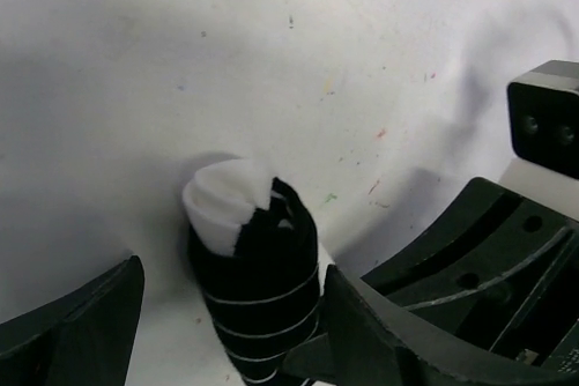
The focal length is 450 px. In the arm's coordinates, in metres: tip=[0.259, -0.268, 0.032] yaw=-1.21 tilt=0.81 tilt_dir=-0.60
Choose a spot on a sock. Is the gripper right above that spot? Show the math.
Sock: at (253, 244)
Spot straight below the gripper: (229, 269)
Gap right in the picture ≈ 0.009 m
Gap up in the picture ≈ 0.007 m
Picture right, in the arm's axes = (cos(yaw), sin(yaw)) = (cos(-1.21), sin(-1.21)) = (0.353, -0.936)
Picture up, in the arm's axes = (-sin(yaw), cos(yaw)) = (0.936, 0.353)
Move = gap right × picture right + gap up × picture up = 0.009 × (0.353, -0.936) + 0.007 × (0.936, 0.353) = (0.010, -0.006) m
New position = tip + move = (0.259, -0.268) + (0.010, -0.006) = (0.269, -0.274) m
Length of the move = √(0.010² + (-0.006)²) = 0.012 m
Lined up (within 0.02 m)? 0.012 < 0.02, so yes
